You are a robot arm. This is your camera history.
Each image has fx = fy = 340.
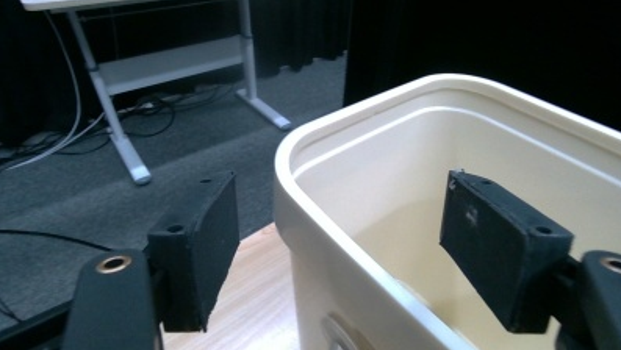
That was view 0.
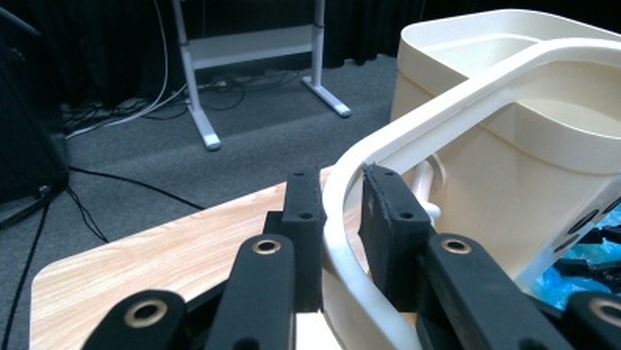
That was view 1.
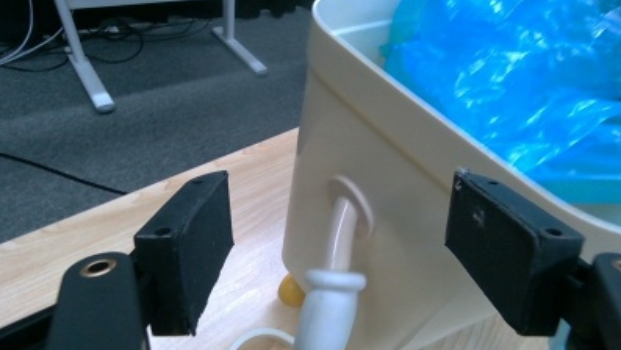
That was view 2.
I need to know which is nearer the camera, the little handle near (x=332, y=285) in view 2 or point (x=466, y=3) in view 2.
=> The little handle near (x=332, y=285) in view 2
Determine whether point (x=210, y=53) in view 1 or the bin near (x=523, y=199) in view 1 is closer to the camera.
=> The bin near (x=523, y=199) in view 1
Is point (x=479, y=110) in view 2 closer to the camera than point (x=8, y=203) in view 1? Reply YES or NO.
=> YES
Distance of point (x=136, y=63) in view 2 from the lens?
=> Approximately 160 cm
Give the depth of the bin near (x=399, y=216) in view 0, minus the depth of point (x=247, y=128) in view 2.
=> -117 cm
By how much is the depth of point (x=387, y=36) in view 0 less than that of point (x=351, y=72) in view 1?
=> 102 cm
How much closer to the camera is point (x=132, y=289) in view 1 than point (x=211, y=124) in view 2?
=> 102 cm
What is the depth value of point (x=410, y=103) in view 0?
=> Approximately 22 cm
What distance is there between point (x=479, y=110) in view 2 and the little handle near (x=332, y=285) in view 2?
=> Approximately 11 cm
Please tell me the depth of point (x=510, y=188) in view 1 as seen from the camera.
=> Approximately 20 cm
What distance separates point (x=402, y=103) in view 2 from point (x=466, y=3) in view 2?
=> Approximately 11 cm
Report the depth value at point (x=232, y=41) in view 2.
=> Approximately 185 cm
